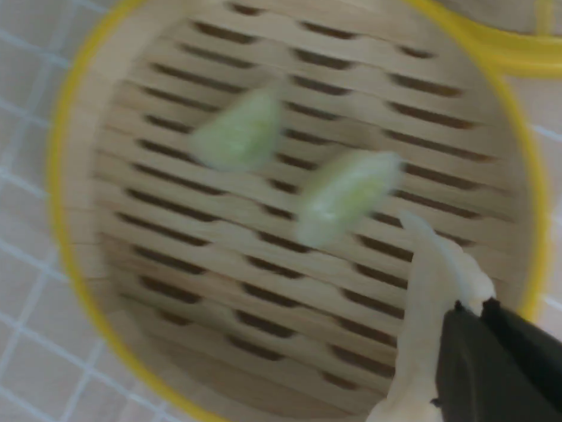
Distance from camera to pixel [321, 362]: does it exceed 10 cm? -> Yes
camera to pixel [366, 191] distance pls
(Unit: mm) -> About 265 mm
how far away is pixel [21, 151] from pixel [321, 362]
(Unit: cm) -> About 21.9 cm
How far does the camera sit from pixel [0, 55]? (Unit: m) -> About 0.330 m
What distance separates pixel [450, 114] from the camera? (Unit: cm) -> About 27.2 cm
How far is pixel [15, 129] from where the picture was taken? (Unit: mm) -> About 327 mm
